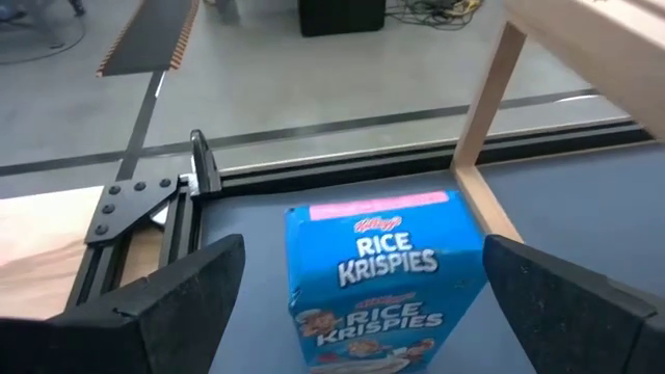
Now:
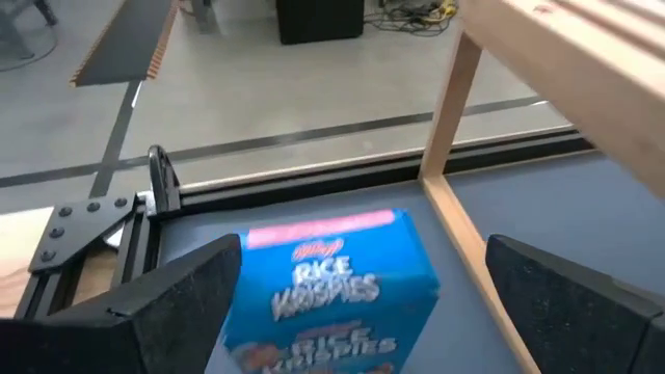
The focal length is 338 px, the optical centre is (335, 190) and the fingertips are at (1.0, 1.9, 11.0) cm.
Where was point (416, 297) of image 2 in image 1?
[471, 272]
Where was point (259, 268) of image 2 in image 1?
[323, 240]
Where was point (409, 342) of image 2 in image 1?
[454, 318]
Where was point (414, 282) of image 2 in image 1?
[471, 256]
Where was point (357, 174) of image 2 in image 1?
[391, 161]
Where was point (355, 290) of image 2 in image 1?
[414, 264]
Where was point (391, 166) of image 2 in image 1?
[423, 156]
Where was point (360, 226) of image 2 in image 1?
[417, 204]
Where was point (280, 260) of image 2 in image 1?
[343, 233]
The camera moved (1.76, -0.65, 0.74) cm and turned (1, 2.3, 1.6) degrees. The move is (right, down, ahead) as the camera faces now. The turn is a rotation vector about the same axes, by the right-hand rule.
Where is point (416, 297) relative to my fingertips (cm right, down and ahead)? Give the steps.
Same point in image 1: (471, 272)
Lens distortion: small
With the camera's turn undone = (471, 272) rotated by (-1, -2.3, -1.6) degrees = (458, 273)
Parallax in x = 458 − 416 = 42 px
Pixels from centre = 458 − 335 = 123 px
Depth = (focal length × move right − pixels from centre × move ahead) ÷ parallax = (338 × 1.76 − 123 × 0.74) ÷ 42 = (594.88 − 91.02) ÷ 42 = 503.86 ÷ 42 = 12.0 cm
Right of the camera = (x − centre x) × depth ÷ focal length = (416 − 335) × 12.0 ÷ 338 = 2.9 cm
Down from the camera = (y − centre y) × depth ÷ focal length = (297 − 190) × 12.0 ÷ 338 = 3.8 cm
From the fingertips = (right, down, depth) − fingertips = (2.9, 3.8, 12.0) − (1.0, 1.9, 11.0) = (1.9, 1.9, 1.0) cm
Would the fingertips close on that exact spot? no
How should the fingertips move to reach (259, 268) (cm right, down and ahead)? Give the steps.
Same point in image 1: (323, 240)
Lens distortion: small
With the camera's turn undone = (323, 240) rotated by (-1, -2.3, -1.6) degrees = (311, 247)
Parallax in x = 311 − 259 = 52 px
Pixels from centre = 311 − 335 = -24 px
Depth = (focal length × move right − pixels from centre × move ahead) ÷ parallax = (338 × 1.76 − (-24) × 0.74) ÷ 52 = (594.88 − (-17.76)) ÷ 52 = 612.64 ÷ 52 = 11.8 cm
Right of the camera = (x − centre x) × depth ÷ focal length = (259 − 335) × 11.8 ÷ 338 = -2.7 cm
Down from the camera = (y − centre y) × depth ÷ focal length = (268 − 190) × 11.8 ÷ 338 = 2.7 cm
From the fingertips = (right, down, depth) − fingertips = (-2.7, 2.7, 11.8) − (1.0, 1.9, 11.0) = (-3.7, 0.8, 0.8) cm
Would the fingertips close on that exact spot? maybe
